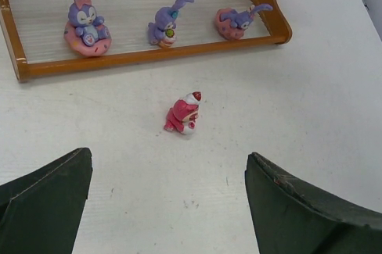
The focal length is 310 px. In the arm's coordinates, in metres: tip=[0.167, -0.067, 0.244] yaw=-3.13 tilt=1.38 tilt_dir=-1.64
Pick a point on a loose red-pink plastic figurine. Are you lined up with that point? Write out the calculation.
Loose red-pink plastic figurine: pixel (184, 114)
Going straight down, the gripper lands at: (86, 223)
Error right in the image ≈ 0.097 m
Error up in the image ≈ 0.139 m
Image right, in the arm's axes = (cos(yaw), sin(yaw)) = (cos(-3.13), sin(-3.13)) = (-1.000, -0.012)
Image up, in the arm's axes = (-sin(yaw), cos(yaw)) = (0.012, -1.000)
Move = error right × image right + error up × image up = 0.097 × (-1.000, -0.012) + 0.139 × (0.012, -1.000) = (-0.095, -0.140) m
New position = tip + move = (0.167, -0.067) + (-0.095, -0.140) = (0.072, -0.207) m
Distance to move = √((-0.095)² + (-0.140)²) = 0.169 m
Lined up (within 0.02 m)? 0.169 ≥ 0.02, so no
